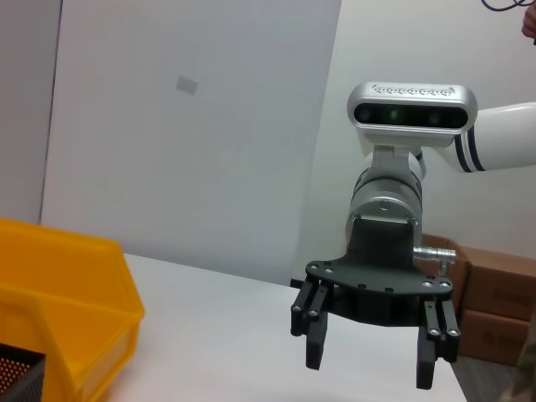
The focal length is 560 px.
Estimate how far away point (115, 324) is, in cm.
51.0
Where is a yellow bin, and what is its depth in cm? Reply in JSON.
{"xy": [52, 292], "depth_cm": 51.9}
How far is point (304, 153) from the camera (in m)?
0.827
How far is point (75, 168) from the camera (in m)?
0.867
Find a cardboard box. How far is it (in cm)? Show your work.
Location: (493, 337)
Edges: (488, 359), (497, 315)
Span in pixels = sqrt((497 - 488)^2 + (359 - 315)^2) = 45 px
True span ≈ 20.5 cm
Distance = focal length * true span / span in pixels = 560 * 20.5 / 45 = 255.1 cm
